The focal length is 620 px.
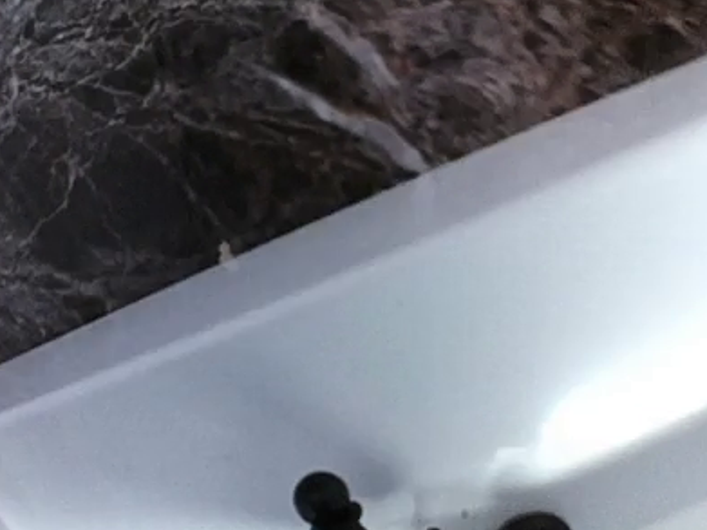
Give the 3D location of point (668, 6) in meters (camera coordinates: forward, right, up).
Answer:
(0.078, 0.047, 0.038)

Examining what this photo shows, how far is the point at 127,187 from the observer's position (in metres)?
0.092

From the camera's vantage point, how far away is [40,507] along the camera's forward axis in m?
0.110

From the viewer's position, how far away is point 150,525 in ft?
0.357

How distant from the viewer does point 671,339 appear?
9.1 centimetres

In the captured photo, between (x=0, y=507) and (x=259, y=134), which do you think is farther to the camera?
(x=0, y=507)

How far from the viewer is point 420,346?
0.308 feet

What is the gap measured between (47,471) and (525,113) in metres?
0.107

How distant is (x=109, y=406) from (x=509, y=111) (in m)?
0.082

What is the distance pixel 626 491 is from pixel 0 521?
125mm

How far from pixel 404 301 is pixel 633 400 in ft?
0.140

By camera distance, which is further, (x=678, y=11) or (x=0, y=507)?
(x=0, y=507)

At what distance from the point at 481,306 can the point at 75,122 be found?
6.9 cm

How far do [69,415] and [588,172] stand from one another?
96 millimetres

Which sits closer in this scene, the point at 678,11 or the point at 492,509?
the point at 678,11

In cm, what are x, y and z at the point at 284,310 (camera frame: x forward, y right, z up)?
(9.3, -1.0, -0.7)

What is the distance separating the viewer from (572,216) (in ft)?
0.283

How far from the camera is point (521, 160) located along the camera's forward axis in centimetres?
8.4

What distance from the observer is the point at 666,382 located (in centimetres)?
9.3

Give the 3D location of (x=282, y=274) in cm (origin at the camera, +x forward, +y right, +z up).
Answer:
(9.0, -1.0, -0.1)

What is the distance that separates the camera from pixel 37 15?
0.278 feet
